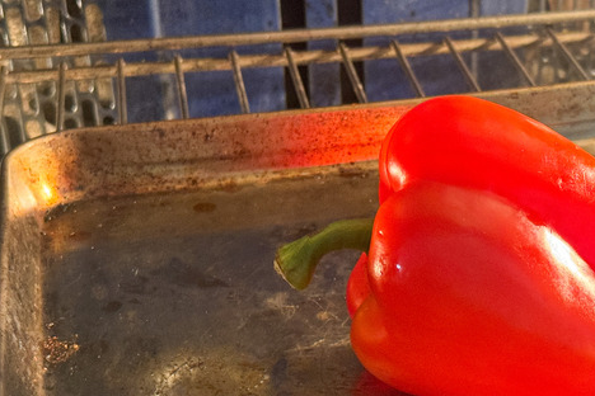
Compute the norm of the vector from the red bell pepper seen at 505,268 to the green pepper stem seen at 318,246.

6.3 centimeters

How long is the green pepper stem?

3.4 centimeters

distance from camera to the green pepper stem?

45.3 centimeters

camera to the red bell pepper distance pls

42.6 centimeters

